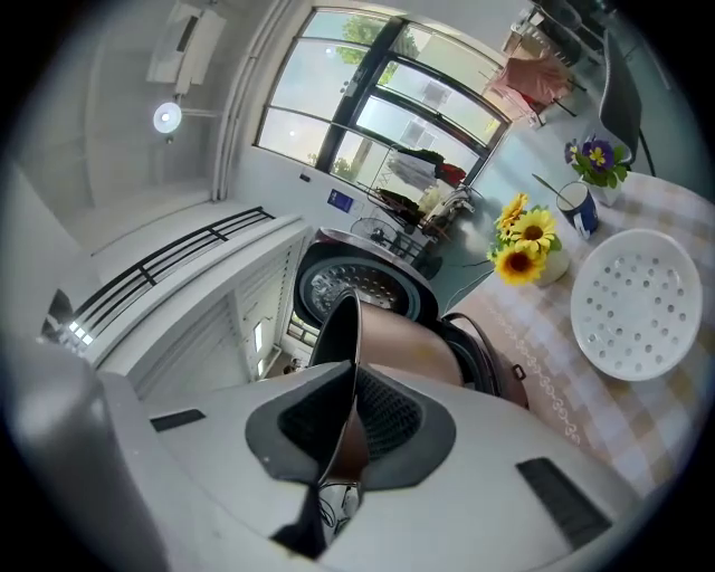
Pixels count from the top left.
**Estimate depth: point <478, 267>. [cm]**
About 154.1 cm from the camera.

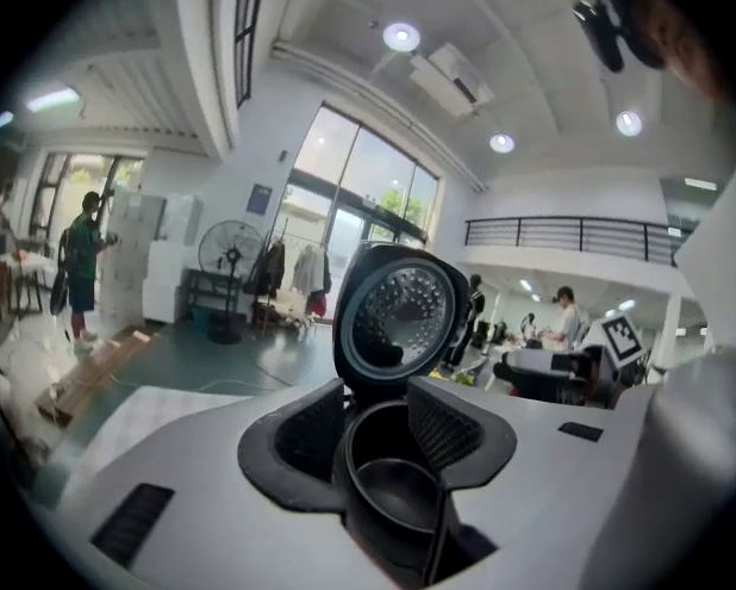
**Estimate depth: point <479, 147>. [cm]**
About 371.6 cm from the camera.

